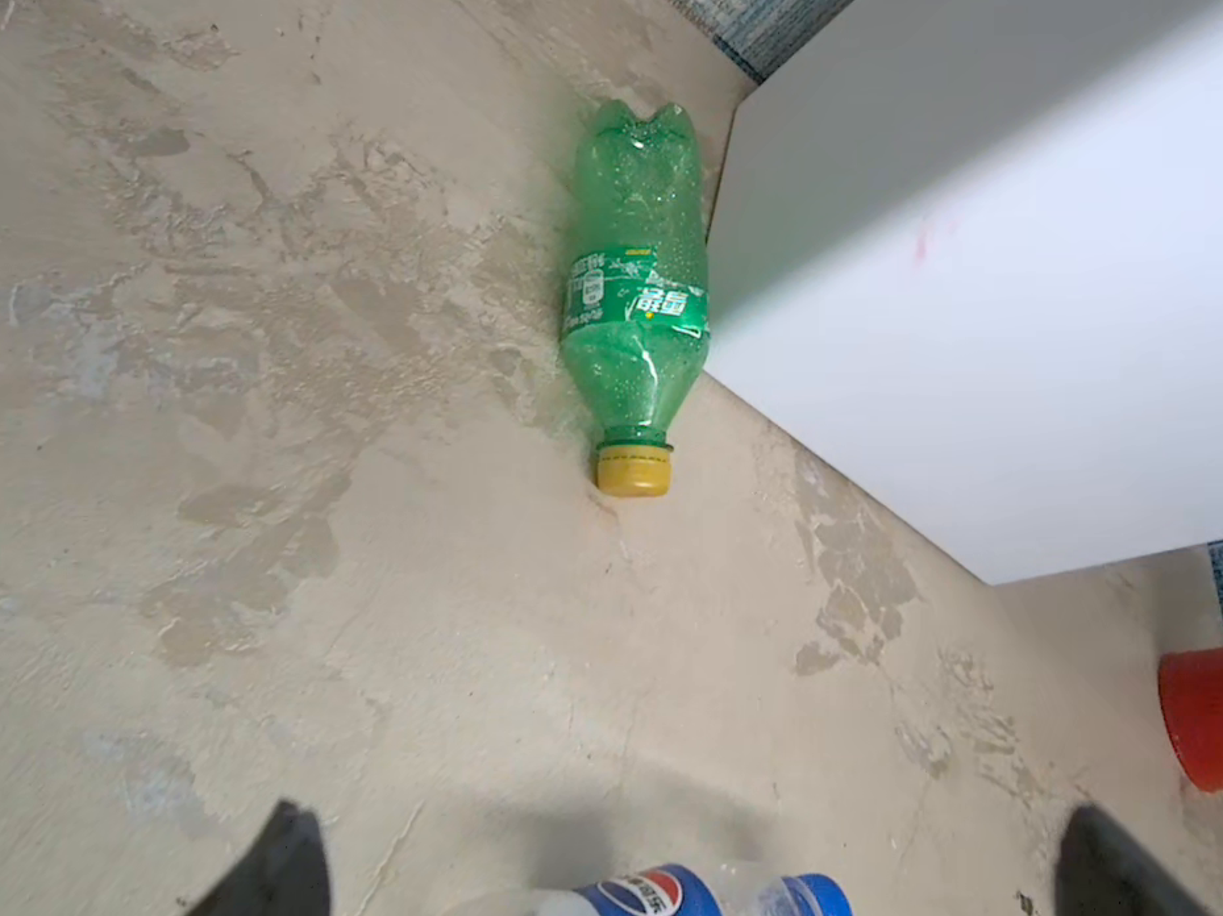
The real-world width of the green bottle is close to 5.9 cm.
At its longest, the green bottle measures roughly 15.3 cm.
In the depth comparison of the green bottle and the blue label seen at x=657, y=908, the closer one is the blue label.
